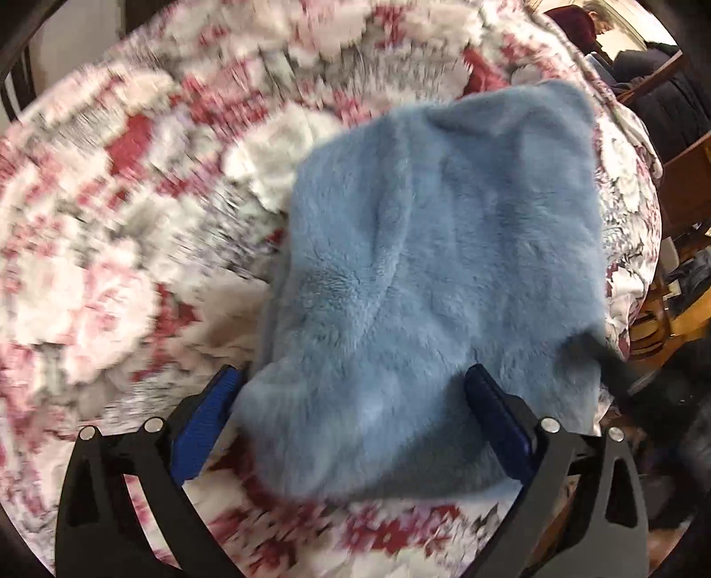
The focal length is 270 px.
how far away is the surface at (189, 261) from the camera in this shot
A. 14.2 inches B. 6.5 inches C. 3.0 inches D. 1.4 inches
B.
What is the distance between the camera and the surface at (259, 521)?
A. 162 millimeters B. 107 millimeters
B.
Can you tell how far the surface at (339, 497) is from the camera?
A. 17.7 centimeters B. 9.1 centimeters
B.
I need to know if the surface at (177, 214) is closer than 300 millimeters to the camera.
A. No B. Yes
B.
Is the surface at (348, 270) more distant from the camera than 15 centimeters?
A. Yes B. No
B.
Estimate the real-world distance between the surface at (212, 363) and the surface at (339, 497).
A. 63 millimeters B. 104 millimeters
B.
